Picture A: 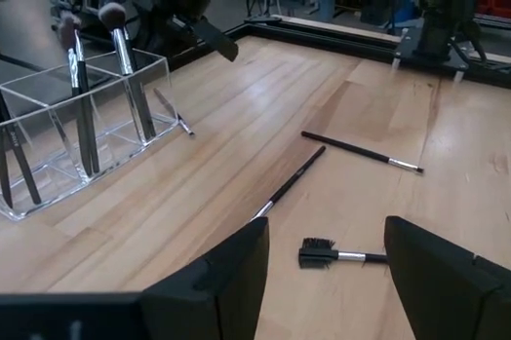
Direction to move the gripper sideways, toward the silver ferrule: left.
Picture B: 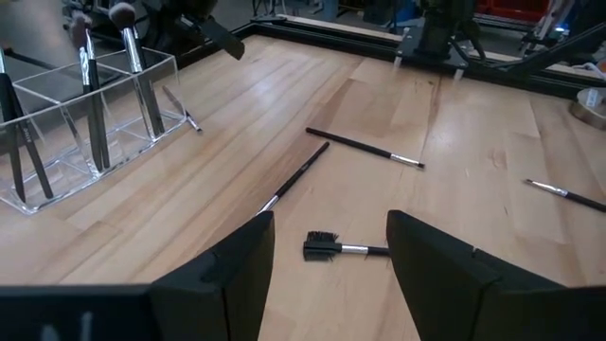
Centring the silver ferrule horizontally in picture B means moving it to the right.
